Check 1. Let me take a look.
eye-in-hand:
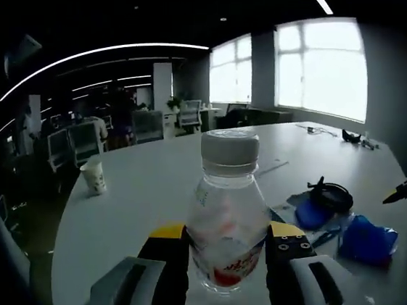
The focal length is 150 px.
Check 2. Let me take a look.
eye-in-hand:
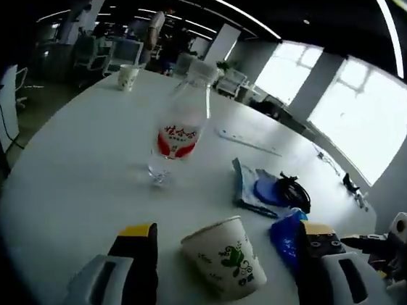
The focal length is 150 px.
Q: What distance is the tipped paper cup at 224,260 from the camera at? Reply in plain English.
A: Seen from the camera, the tipped paper cup at 224,260 lies at a depth of 11.3 centimeters.
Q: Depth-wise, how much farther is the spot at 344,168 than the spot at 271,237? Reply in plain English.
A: The camera's distance to the spot at 344,168 is greater than its distance to the spot at 271,237 by 135.2 centimeters.
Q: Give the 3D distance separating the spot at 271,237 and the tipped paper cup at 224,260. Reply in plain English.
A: The Euclidean distance from the spot at 271,237 to the tipped paper cup at 224,260 measures 14.5 centimeters.
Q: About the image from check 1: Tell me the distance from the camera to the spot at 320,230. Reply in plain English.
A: The z-distance from the camera to the spot at 320,230 is 18.2 centimeters.
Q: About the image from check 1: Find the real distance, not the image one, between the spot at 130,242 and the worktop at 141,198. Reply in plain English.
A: Going straight from the spot at 130,242 to the worktop at 141,198 covers 13.4 centimeters.
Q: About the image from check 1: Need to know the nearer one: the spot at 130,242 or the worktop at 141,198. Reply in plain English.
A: Checking the spot at 130,242 against the worktop at 141,198, the one with less depth is the spot at 130,242.
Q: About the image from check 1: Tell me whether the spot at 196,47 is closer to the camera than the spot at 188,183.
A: nope
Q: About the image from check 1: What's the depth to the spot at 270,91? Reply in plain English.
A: The spot at 270,91 sits 261.0 centimeters from the camera.
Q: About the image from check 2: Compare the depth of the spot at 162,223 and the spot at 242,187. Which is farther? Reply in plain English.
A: Between the spot at 162,223 and the spot at 242,187, the object deeper in the scene is the spot at 242,187.
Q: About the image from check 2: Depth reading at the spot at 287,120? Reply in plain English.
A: Judging by eye, the spot at 287,120 is 244.2 centimeters from the camera.
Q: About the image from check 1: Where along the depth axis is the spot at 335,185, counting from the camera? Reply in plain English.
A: From the lens, the spot at 335,185 is about 26.4 centimeters away.
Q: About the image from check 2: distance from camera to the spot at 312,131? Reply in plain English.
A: The spot at 312,131 is at a depth of 221.1 centimeters.
